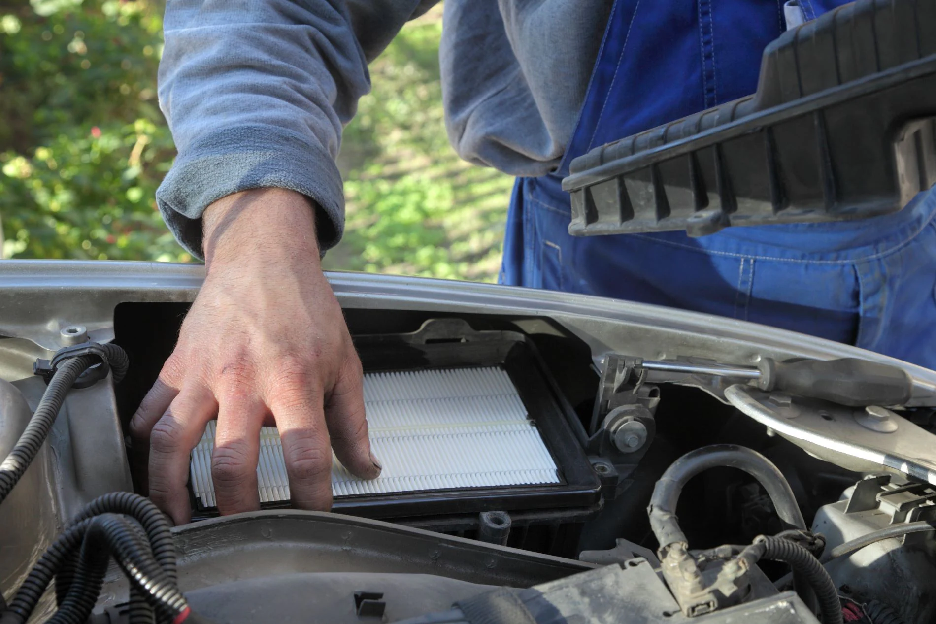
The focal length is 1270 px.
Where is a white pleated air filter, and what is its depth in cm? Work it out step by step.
Position in the image: (418, 437)
Edges: (191, 468), (533, 426)
Size in pixels = √((533 - 191)² + (468 - 426)²) = 345 px
True size ≈ 19.0 cm
Depth = focal length × true size / size in pixels = 1270 × 19.0 / 345 = 69.9 cm
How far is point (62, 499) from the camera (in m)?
0.61
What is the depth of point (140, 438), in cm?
64.6
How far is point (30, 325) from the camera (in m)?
0.67
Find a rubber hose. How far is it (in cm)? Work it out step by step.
Position in the image: (703, 463)
Edges: (651, 497), (784, 478)
Size in pixels = √((784 - 651)² + (497 - 478)²) = 134 px
True size ≈ 6.9 cm
Depth = focal length × true size / size in pixels = 1270 × 6.9 / 134 = 65.4 cm
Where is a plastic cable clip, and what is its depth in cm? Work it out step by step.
Position in the image: (72, 353)
Edges: (33, 367), (109, 362)
Size in pixels = √((109 - 33)² + (367 - 362)²) = 76 px
True size ≈ 3.9 cm
Depth = focal length × true size / size in pixels = 1270 × 3.9 / 76 = 65.2 cm
